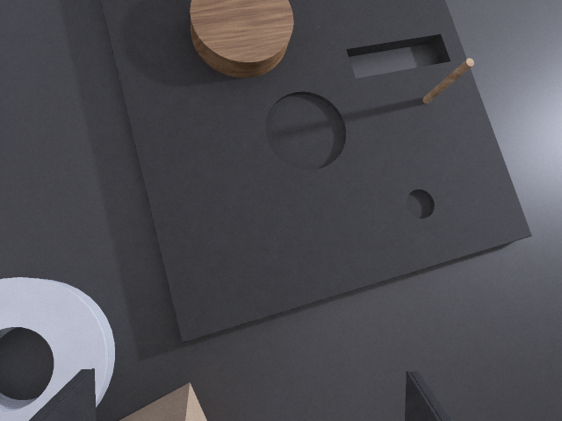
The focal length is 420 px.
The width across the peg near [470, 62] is 4mm.
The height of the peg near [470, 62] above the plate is 40mm.
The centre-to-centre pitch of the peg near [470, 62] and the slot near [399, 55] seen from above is 30mm.
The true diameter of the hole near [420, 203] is 16mm.
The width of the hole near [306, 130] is 44mm.
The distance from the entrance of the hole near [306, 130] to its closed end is 3mm.
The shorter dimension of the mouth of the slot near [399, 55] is 18mm.
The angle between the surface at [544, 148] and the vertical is 90 degrees.
